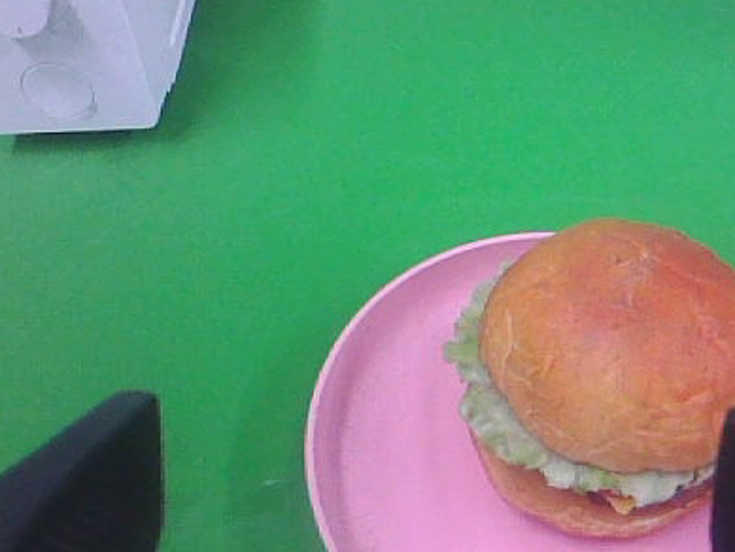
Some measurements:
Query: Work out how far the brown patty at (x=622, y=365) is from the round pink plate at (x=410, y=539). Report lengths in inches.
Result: 4.6 in.
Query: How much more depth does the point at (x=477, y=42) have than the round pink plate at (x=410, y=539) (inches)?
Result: 8.0 in.
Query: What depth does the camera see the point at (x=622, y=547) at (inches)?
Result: 14.3 in.
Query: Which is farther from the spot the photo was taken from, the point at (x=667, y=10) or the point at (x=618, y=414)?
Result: The point at (x=667, y=10).
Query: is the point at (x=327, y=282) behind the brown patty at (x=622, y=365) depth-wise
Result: Yes.
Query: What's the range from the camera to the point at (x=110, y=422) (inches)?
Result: 4.1 in.
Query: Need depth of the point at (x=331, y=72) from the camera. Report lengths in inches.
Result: 22.4 in.
